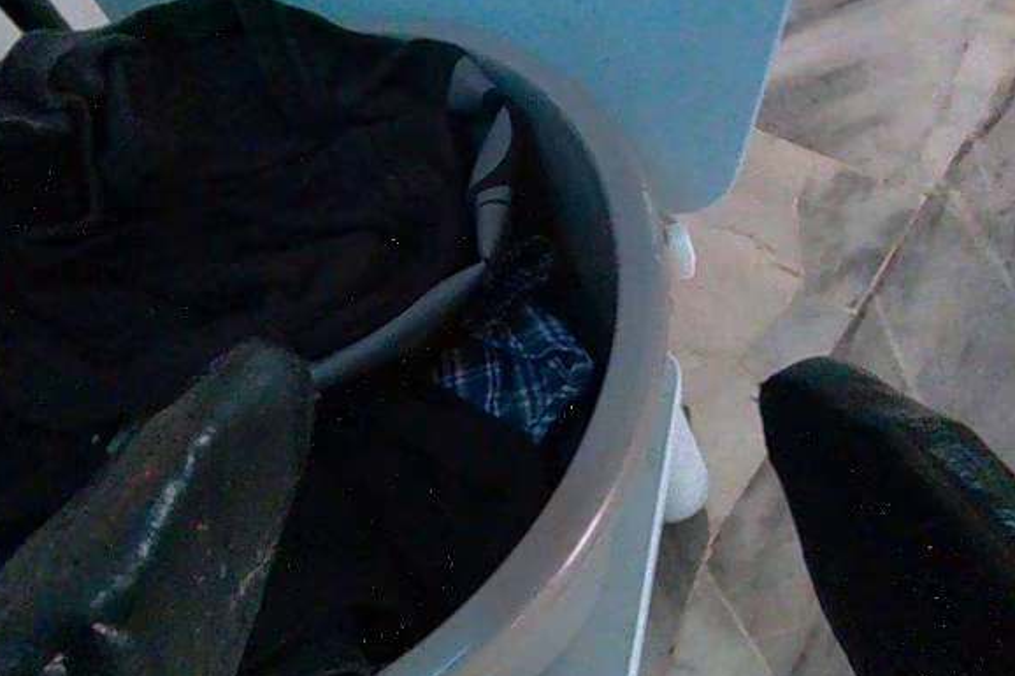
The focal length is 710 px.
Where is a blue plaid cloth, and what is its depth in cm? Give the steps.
Pixel: (524, 369)
Edges: (482, 408), (559, 322)
Size in pixels = √((559 − 482)² + (408 − 322)²) = 115 px
Physical size ≈ 4.7 cm
Depth = focal length × physical size ÷ size in pixels = 710 × 4.7 ÷ 115 = 29.0 cm
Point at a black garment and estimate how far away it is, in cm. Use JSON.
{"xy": [922, 532], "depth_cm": 6.8}
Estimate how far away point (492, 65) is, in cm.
28.7
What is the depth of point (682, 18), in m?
0.30
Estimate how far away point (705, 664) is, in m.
0.68
